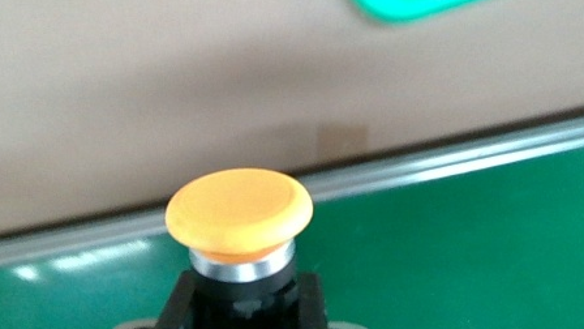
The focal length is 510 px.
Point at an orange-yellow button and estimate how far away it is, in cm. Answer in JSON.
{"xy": [235, 216], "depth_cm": 13.5}
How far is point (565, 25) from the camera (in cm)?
26.9
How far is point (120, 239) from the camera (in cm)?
23.8
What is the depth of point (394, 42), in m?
0.28
